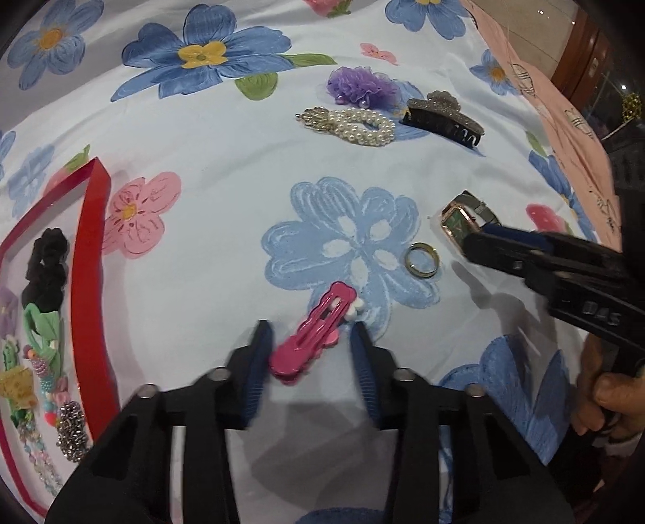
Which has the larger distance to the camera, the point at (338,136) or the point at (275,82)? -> the point at (275,82)
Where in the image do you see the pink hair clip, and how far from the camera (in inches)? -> (310,338), 4.5 in
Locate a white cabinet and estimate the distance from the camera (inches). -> not found
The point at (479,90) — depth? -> about 12.8 in
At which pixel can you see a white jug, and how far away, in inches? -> no white jug visible
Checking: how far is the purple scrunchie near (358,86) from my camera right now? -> about 8.4 in
